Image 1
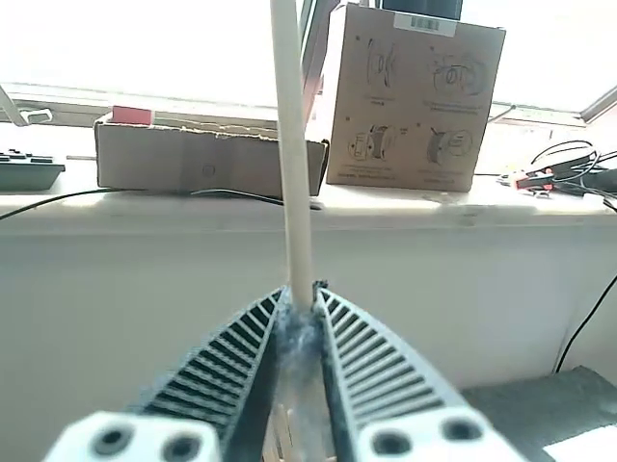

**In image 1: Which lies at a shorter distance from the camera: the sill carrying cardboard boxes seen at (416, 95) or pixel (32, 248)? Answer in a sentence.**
Of the two, the sill carrying cardboard boxes seen at (416, 95) and pixel (32, 248), the one nearest the camera is pixel (32, 248).

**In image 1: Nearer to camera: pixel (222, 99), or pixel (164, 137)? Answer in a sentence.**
Of pixel (164, 137) and pixel (222, 99), the one nearer the lens is pixel (164, 137).

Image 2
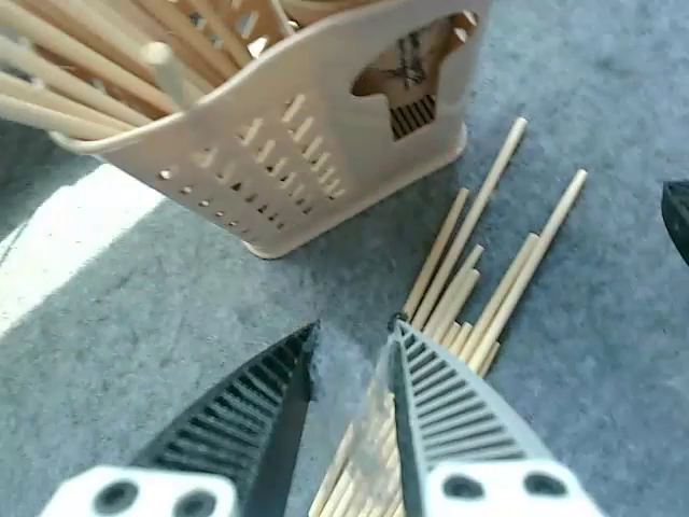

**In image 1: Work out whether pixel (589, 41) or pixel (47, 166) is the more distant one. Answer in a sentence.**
Depth comparison of pixel (589, 41) and pixel (47, 166): the farther is pixel (589, 41).

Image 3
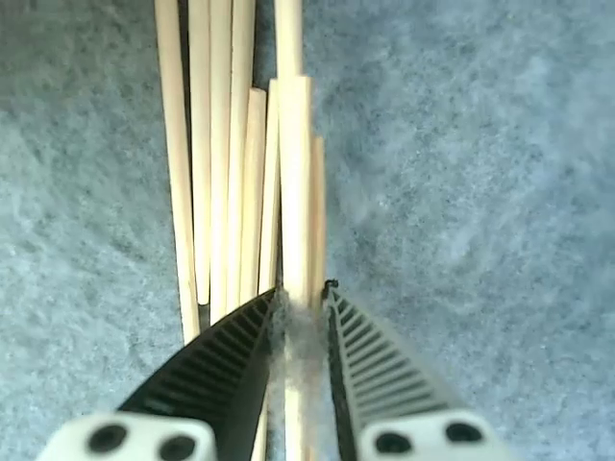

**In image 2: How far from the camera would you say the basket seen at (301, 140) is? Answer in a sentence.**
The basket seen at (301, 140) is at a depth of 7.2 inches.

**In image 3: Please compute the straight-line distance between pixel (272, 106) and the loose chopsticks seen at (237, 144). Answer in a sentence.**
Pixel (272, 106) and the loose chopsticks seen at (237, 144) are 0.6 inches apart.

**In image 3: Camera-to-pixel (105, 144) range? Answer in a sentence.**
In camera coordinates, pixel (105, 144) has a depth of 5.2 inches.

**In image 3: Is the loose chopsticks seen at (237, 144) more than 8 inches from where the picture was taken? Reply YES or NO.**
NO

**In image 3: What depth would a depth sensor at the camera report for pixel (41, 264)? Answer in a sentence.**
The z-distance from the camera to pixel (41, 264) is 6.0 inches.

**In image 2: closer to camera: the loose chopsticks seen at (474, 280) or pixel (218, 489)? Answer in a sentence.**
Depth-wise, of the loose chopsticks seen at (474, 280) and pixel (218, 489), the nearer is pixel (218, 489).

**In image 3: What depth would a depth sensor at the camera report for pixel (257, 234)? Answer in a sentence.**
Pixel (257, 234) appears at a camera distance of 5.3 inches.

